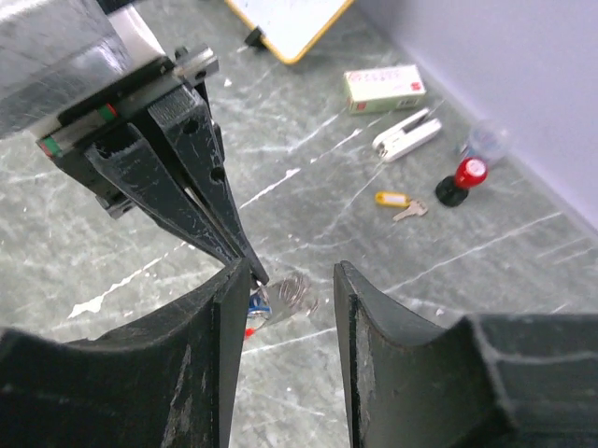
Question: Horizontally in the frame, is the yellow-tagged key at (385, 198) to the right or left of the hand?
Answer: right

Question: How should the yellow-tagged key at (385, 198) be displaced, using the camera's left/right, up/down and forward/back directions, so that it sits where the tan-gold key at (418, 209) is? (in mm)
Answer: 46 to the right, 15 down and 5 forward

